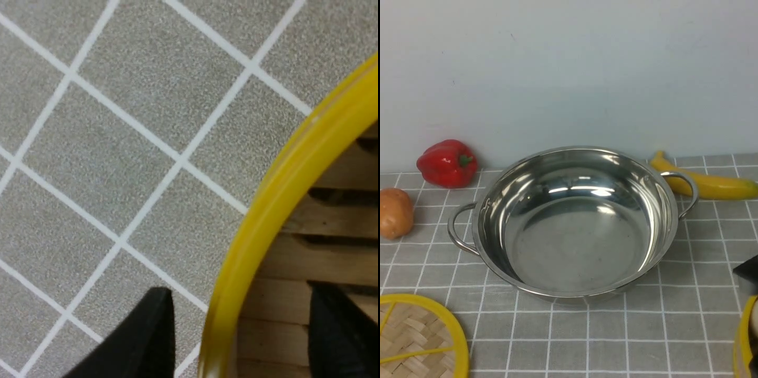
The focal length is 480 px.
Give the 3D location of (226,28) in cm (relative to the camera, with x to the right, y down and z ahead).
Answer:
(1.2, -5.1, 15.3)

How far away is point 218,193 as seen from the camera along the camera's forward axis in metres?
0.167

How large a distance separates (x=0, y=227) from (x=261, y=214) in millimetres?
129

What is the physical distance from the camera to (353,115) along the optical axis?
0.089m

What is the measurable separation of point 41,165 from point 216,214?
6.8cm

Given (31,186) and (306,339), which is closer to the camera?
(306,339)

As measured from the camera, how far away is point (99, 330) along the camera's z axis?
194 mm

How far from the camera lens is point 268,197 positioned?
10.1 cm

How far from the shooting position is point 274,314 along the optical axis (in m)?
0.145

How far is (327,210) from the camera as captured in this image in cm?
13.3

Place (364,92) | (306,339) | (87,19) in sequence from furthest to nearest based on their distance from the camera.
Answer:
1. (87,19)
2. (306,339)
3. (364,92)

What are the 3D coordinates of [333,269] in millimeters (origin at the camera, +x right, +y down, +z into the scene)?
(43, 24, 137)

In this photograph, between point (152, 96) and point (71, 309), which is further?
point (71, 309)

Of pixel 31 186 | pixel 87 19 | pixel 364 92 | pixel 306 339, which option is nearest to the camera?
pixel 364 92

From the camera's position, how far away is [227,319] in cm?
11.2

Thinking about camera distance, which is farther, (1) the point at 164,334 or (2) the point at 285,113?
(2) the point at 285,113

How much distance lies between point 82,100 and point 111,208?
4.0cm

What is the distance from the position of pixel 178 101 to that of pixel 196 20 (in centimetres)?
2.6

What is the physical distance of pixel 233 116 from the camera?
159 mm

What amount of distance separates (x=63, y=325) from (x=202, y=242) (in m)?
0.071

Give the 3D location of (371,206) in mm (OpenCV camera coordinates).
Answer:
(52, 5, 131)

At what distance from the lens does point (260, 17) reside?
0.489 feet

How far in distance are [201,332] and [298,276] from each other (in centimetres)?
5.9
